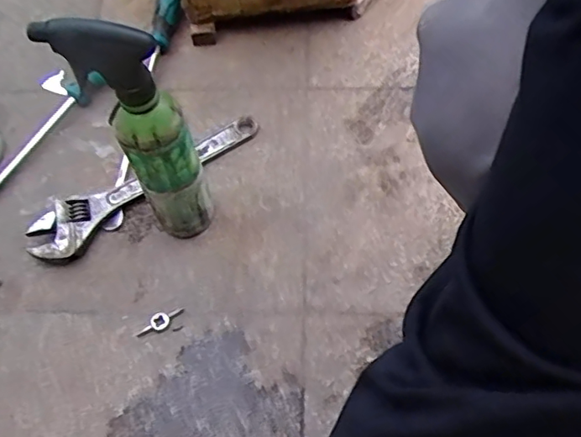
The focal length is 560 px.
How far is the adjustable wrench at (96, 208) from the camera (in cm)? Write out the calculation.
Opposite edges: (35, 257), (245, 116)
Real span parallel to the image plane ≈ 28.7 cm
Apparent span = √((245 - 35)² + (257 - 116)²) = 253 px
Distance = focal length · real span / apparent span = 560 · 28.7 / 253 = 63.5 cm
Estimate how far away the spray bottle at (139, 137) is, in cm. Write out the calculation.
Opposite edges: (60, 17), (208, 227)
Real span parallel to the image plane ≈ 23.4 cm
Apparent span = √((208 - 60)² + (227 - 17)²) = 257 px
Distance = focal length · real span / apparent span = 560 · 23.4 / 257 = 51.0 cm
